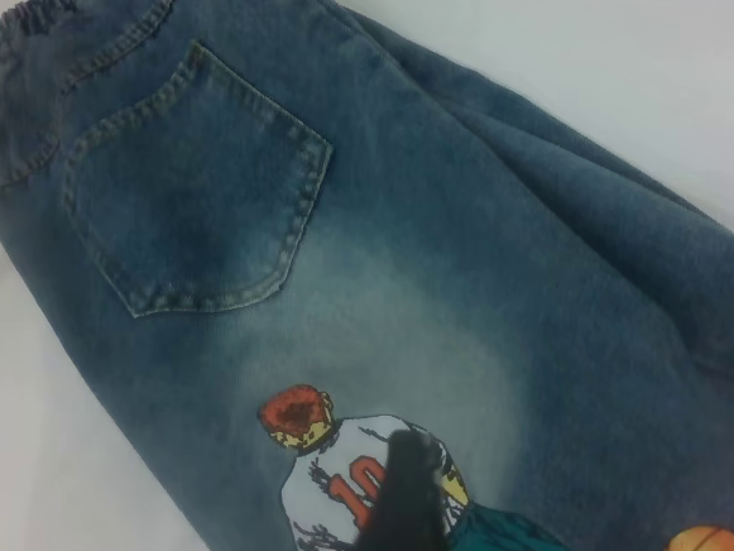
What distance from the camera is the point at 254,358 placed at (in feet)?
0.941

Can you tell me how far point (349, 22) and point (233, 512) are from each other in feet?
0.650

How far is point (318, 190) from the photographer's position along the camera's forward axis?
303mm

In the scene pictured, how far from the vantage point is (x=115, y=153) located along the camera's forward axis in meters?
0.337

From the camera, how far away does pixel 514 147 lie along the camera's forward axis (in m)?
0.284

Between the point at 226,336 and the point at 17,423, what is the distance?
5.28 inches

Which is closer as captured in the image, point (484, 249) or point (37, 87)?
point (484, 249)

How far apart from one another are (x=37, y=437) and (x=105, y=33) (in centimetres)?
19.3

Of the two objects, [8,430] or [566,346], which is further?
[8,430]

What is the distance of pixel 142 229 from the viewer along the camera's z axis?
0.318 m

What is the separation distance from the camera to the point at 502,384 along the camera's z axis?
25.5 centimetres

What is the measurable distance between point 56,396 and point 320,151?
16.9cm

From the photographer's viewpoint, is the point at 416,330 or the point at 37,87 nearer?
the point at 416,330

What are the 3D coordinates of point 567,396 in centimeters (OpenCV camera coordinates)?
(6.3, 3.8, 24.6)

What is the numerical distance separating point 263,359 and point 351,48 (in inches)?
5.10

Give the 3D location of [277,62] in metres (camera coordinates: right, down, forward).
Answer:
(-0.038, -0.090, 0.326)

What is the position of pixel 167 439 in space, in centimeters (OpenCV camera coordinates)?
(-7.6, 6.2, 29.1)

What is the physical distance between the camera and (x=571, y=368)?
24.8 cm

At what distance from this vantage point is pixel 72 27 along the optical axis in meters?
0.380

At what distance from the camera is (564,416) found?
0.244 metres

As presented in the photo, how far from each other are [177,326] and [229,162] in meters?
0.073
